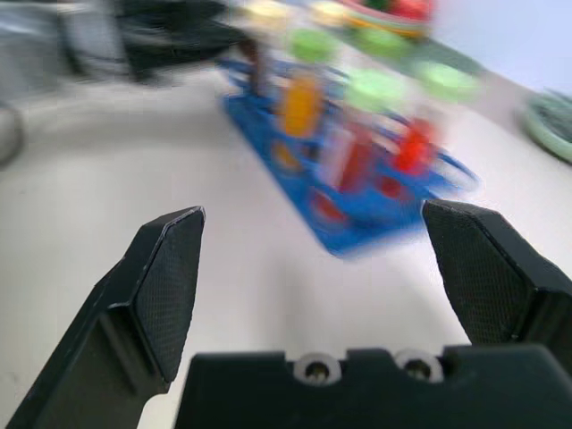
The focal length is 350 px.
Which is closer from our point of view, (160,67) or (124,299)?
(124,299)

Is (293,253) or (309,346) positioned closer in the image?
(309,346)

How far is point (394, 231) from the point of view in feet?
0.897

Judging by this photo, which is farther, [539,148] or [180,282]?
[539,148]

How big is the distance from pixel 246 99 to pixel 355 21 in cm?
40.1

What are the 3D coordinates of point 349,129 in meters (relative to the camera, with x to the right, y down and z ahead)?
(0.041, -0.053, 0.224)

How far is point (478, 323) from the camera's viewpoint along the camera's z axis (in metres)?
0.077

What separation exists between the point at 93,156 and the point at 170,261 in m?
0.260

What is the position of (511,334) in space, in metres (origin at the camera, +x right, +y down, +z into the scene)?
(0.042, 0.023, 0.066)

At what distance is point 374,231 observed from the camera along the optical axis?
270 millimetres

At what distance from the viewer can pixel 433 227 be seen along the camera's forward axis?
0.322ft

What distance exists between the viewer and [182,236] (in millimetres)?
86

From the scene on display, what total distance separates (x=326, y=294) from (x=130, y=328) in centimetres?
17.8

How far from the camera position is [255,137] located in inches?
12.78

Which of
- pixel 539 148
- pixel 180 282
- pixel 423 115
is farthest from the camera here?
pixel 539 148

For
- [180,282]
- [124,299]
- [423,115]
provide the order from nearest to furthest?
[124,299], [180,282], [423,115]

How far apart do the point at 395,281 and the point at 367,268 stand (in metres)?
0.020

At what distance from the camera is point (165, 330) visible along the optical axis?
7.2 centimetres

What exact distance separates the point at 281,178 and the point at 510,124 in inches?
13.42

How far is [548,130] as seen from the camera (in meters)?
0.404

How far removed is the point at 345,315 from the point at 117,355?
6.90 inches

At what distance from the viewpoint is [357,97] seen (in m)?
0.201

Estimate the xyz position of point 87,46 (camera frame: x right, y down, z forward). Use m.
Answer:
(-0.135, -0.114, 0.240)
